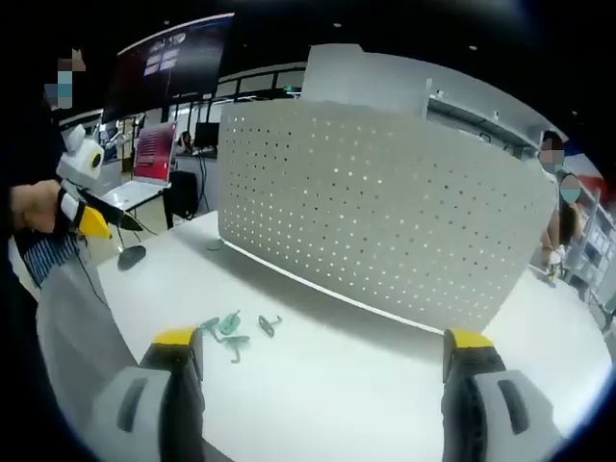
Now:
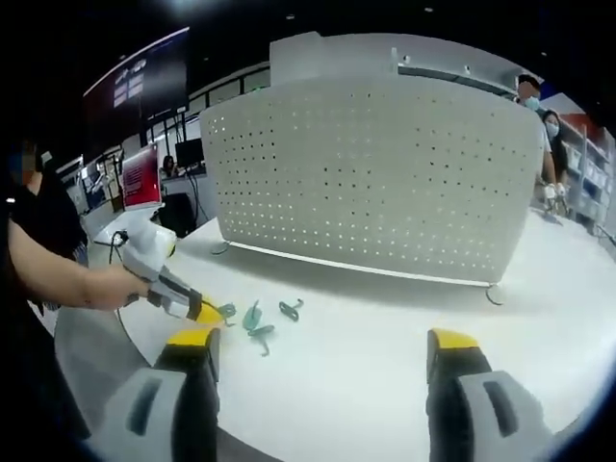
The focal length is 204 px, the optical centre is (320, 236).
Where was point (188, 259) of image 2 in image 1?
[182, 249]
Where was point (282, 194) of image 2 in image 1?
[284, 210]
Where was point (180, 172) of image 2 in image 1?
[194, 152]
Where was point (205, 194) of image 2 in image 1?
[211, 184]
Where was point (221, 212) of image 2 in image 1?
[223, 209]
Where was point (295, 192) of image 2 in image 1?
[298, 211]
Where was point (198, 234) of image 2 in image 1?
[197, 224]
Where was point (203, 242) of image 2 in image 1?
[200, 234]
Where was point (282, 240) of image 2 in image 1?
[275, 253]
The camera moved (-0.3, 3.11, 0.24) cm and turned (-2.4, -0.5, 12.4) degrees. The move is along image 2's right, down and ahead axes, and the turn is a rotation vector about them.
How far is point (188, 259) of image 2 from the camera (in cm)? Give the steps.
Match in image 1: (182, 249)
Lens distortion: too large to triangulate
Estimated depth ≈ 48.3 cm
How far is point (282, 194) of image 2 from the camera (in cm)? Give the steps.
Match in image 1: (284, 210)
Lens distortion: small
With the camera's turn undone = (284, 210) rotated by (2.4, 0.5, -12.4) degrees = (280, 210)
Parallax in y = 210 - 194 = 16 px
Pixels from centre = 210 - 236 = -26 px
Depth = (focal length · move down - pixels from centre · move ahead) / parallax = (204 · 3.11 - (-26) · 0.24) / 16 = (634.44 - (-6.24)) / 16 = 640.68 / 16 = 40.0 cm
